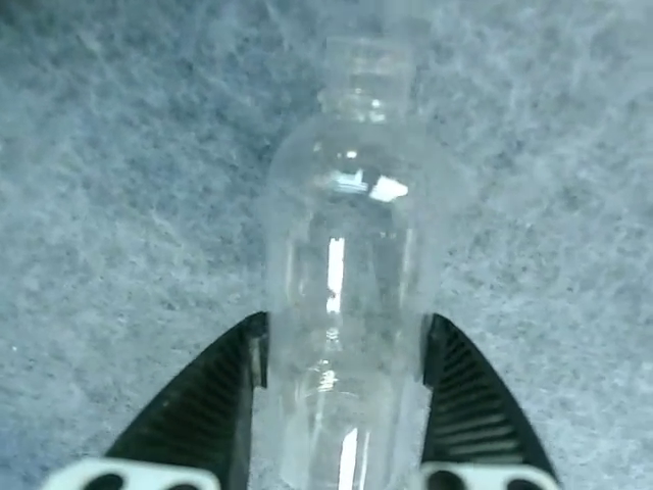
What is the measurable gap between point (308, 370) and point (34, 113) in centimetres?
10.1

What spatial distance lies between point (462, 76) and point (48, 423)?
18.3 centimetres

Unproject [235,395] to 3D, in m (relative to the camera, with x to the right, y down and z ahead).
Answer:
(-0.021, 0.030, 0.093)

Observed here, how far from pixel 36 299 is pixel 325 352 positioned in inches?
3.66

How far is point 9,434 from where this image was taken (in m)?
0.174

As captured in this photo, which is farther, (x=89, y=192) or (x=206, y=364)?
(x=89, y=192)

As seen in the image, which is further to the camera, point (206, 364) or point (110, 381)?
point (110, 381)

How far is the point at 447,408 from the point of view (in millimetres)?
93

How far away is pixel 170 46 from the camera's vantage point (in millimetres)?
109

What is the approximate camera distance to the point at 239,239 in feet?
0.429

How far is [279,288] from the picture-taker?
0.131m

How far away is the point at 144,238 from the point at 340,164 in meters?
0.062

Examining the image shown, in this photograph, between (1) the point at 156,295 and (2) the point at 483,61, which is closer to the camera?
(2) the point at 483,61

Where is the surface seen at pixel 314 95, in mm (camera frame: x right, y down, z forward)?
(-6, -36, 112)

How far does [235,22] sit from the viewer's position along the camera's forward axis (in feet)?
0.349

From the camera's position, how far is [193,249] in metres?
0.133

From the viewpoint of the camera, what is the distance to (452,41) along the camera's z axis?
0.105 metres

